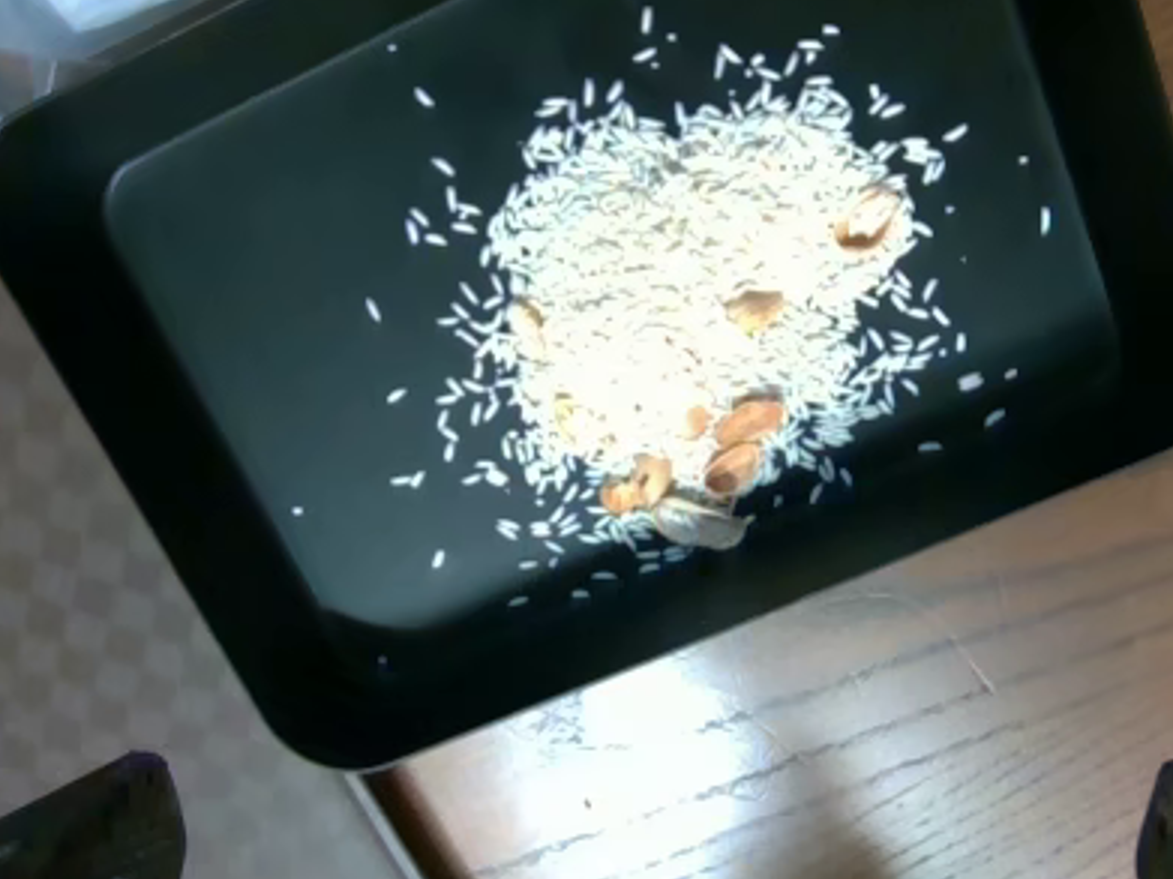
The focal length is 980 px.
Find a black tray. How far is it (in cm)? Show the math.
Pixel: (199, 190)
Opposite edges: (115, 461), (1145, 41)
Size in the image = √((1145 - 115)² + (461 - 41)²) = 1112 px
True size ≈ 27.3 cm
Depth = focal length × true size / size in the image = 980 × 27.3 / 1112 = 24.1 cm
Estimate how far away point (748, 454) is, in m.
0.281
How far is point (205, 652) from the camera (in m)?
0.302
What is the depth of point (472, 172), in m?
0.263
